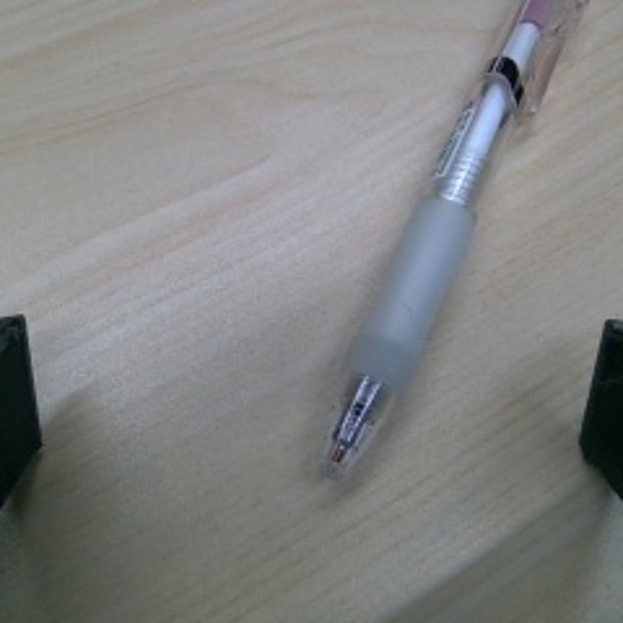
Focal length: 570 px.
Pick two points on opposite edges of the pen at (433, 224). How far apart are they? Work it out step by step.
Actual span ≈ 1.1 cm
Edges: (414, 215), (468, 241)
Span in the image = √((468 - 414)² + (241 - 215)²) = 60 px
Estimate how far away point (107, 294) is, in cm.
11.0
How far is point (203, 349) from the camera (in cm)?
10.5
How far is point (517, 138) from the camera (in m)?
0.127
